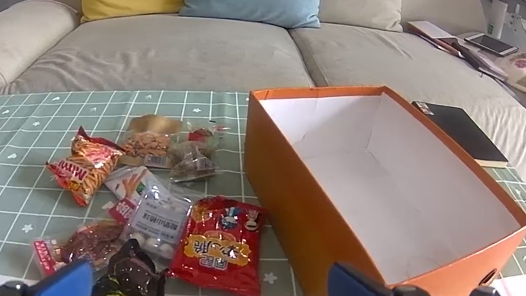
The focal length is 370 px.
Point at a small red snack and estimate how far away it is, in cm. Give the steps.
Location: (217, 254)
Endpoints: (183, 234), (258, 253)
Size in the image = √((258 - 183)² + (253 - 234)²) = 77 px
Actual size ≈ 7.9 cm
Depth = focal length · actual size / size in the image = 370 · 7.9 / 77 = 38.0 cm
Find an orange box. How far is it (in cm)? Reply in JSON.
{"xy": [361, 181], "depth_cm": 48.4}
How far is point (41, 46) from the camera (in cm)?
95.9
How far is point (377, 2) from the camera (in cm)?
109.8
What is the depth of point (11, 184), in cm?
46.9
